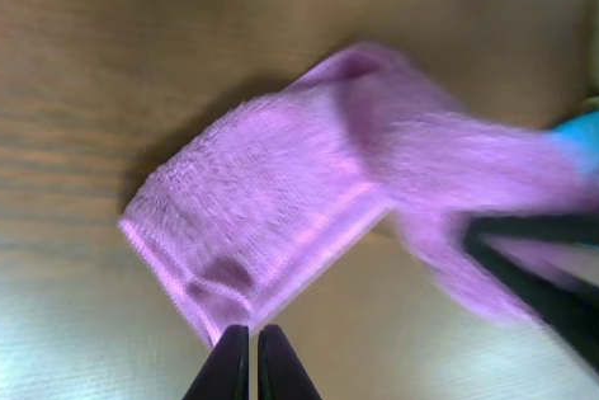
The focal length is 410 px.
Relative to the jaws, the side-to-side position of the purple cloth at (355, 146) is 6.1 cm right.
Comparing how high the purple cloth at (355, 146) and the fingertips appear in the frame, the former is higher.
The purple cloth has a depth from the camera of 24.0 cm.
